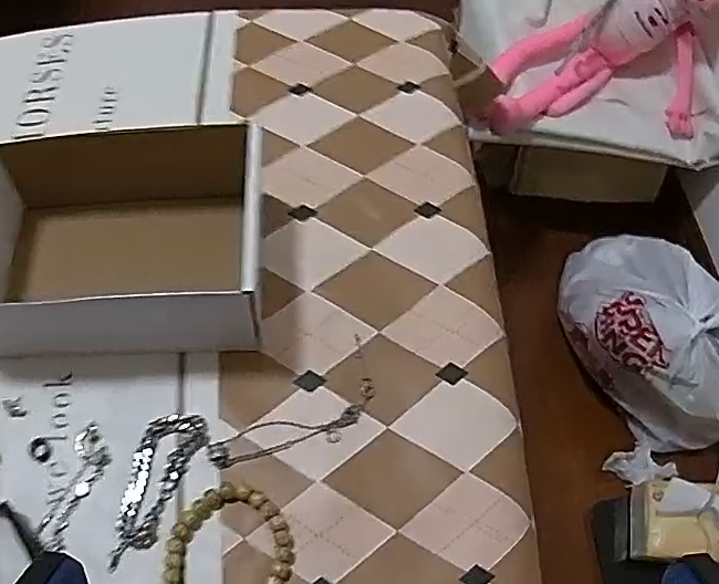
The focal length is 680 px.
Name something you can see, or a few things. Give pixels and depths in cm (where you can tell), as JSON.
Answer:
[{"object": "pink plush toy", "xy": [611, 40], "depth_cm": 87.9}, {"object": "thin necklace", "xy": [319, 426]}, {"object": "checked table", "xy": [379, 299], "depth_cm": 42.5}, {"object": "silver chain bracelet", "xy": [154, 463]}, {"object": "white plastic bag", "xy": [656, 335], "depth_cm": 71.9}, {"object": "wooden bead bracelet", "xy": [228, 558]}]

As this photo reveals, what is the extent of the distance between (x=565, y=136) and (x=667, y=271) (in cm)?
21.9

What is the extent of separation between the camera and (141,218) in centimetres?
44.4

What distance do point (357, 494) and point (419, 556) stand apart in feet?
0.159

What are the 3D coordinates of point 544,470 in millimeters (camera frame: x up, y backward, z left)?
(-227, -832, -238)

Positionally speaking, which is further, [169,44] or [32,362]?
[169,44]

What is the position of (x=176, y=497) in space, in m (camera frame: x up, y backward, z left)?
(-0.112, -0.357, 0.102)

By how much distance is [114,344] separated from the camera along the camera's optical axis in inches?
15.29

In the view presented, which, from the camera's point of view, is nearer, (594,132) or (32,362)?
(32,362)

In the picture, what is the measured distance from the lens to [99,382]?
38.7 centimetres

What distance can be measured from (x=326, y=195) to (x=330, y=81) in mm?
115

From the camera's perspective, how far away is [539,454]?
0.843 meters

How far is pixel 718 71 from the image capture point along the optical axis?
83.4cm

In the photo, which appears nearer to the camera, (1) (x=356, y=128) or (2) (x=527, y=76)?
(1) (x=356, y=128)

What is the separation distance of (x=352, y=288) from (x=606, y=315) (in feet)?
1.512

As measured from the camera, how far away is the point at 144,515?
0.349 meters

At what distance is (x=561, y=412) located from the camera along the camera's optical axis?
87.2 cm

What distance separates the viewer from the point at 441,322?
0.419 m
